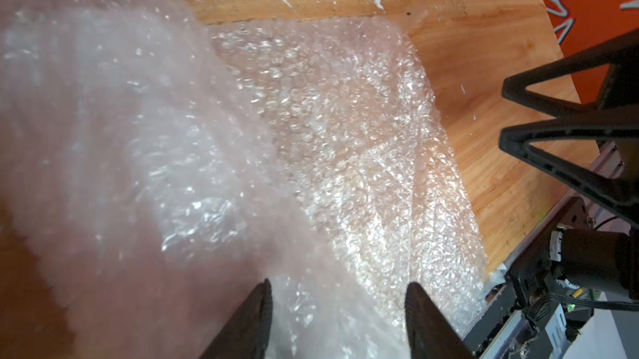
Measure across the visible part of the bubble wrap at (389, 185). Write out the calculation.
True span ≈ 29.4 cm
Edges: (300, 21), (467, 329)
Span in the image = sqrt((467 - 300)^2 + (329 - 21)^2) = 350 px
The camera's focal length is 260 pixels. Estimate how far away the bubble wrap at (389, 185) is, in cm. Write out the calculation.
Depth = focal length * true span / span in the image = 260 * 29.4 / 350 = 21.8 cm
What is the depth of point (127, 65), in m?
0.094
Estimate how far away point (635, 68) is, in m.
0.167
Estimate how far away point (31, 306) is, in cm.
11.9
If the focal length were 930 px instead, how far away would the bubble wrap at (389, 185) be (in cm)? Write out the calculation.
Depth = focal length * true span / span in the image = 930 * 29.4 / 350 = 78.1 cm
